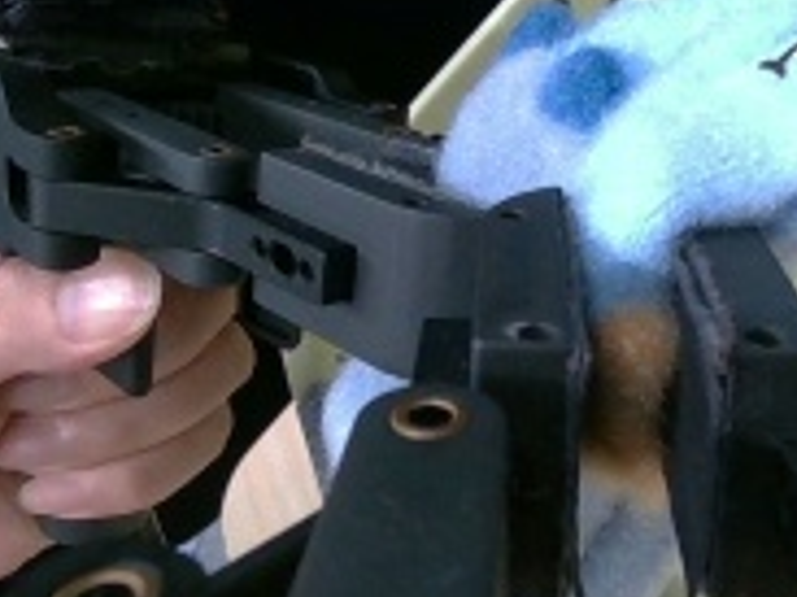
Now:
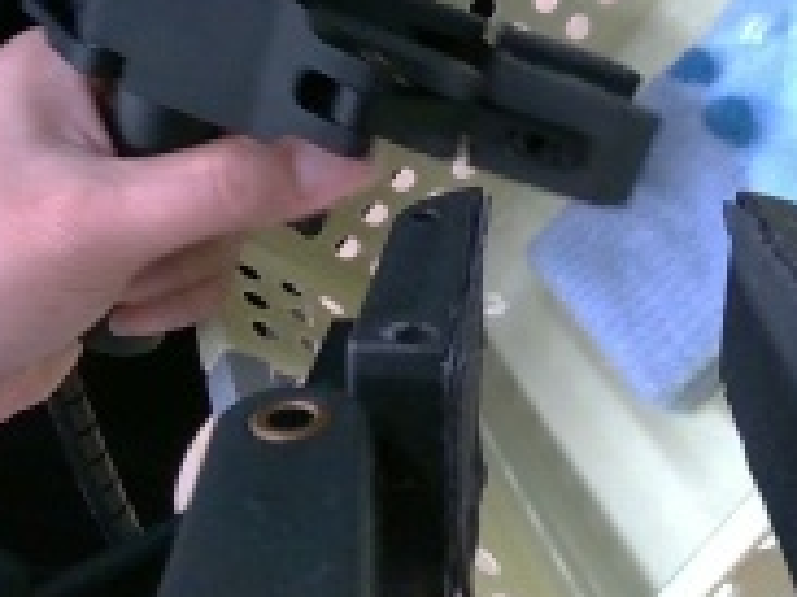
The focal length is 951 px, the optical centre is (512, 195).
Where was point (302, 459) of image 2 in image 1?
on the gripper
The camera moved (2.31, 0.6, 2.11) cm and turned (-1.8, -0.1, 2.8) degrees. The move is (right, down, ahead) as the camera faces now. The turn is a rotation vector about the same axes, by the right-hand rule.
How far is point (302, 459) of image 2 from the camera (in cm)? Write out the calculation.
Same point in image 1: it moves with the camera, so can't triangulate
Depth: about 6.6 cm
